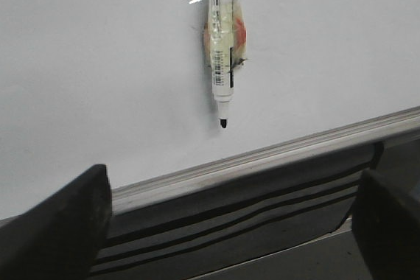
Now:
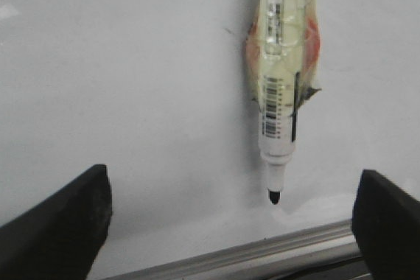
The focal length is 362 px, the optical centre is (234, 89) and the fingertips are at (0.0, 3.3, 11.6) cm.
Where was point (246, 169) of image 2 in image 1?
[208, 111]
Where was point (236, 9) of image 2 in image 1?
[198, 15]
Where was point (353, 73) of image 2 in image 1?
[268, 51]
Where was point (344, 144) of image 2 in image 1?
[267, 95]
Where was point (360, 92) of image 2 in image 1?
[274, 63]
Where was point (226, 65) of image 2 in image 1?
[192, 48]
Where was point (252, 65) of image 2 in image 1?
[206, 46]
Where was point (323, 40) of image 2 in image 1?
[247, 32]
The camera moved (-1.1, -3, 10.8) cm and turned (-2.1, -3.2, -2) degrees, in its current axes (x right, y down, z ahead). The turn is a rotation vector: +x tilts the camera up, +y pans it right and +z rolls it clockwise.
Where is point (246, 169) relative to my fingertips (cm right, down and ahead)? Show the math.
Same point in image 1: (208, 111)
Lens distortion: small
With the camera's turn undone = (208, 111) rotated by (2.1, 3.2, 2) degrees = (228, 97)
Parallax in y = 97 − 169 = -72 px
Pixels from centre = 97 − 89 = 8 px
Depth = (focal length × move down − pixels from centre × move ahead) / parallax = (362 × (-3) − 8 × 10.8) / (-72) = (-1086 − 86.4) / (-72) = -1172.4 / (-72) = 16.3 cm
Right of the camera = (x − centre x) × depth / focal length = (246 − 234) × 16.3 / 362 = 0.5 cm
Down from the camera = (y − centre y) × depth / focal length = (169 − 89) × 16.3 / 362 = 3.6 cm
Offset = (right, down, depth) − fingertips = (0.5, 3.6, 16.3) − (0.0, 3.3, 11.6) = (0.5, 0.3, 4.7) cm
Between the fingers? no
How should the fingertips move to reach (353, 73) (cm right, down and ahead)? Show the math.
Same point in image 1: (268, 51)
Lens distortion: small
With the camera's turn undone = (268, 51) rotated by (2.1, 3.2, 2) degrees = (290, 39)
Parallax in x = 290 − 353 = -63 px
Pixels from centre = 290 − 234 = 56 px
Depth = (focal length × move right − pixels from centre × move ahead) / parallax = (362 × (-1.1) − 56 × 10.8) / (-63) = (-398.2 − 604.8) / (-63) = -1003 / (-63) = 15.9 cm
Right of the camera = (x − centre x) × depth / focal length = (353 − 234) × 15.9 / 362 = 5.2 cm
Down from the camera = (y − centre y) × depth / focal length = (73 − 89) × 15.9 / 362 = -0.7 cm
Offset = (right, down, depth) − fingertips = (5.2, -0.7, 15.9) − (0.0, 3.3, 11.6) = (5.2, -4.0, 4.3) cm
Between the fingers? no
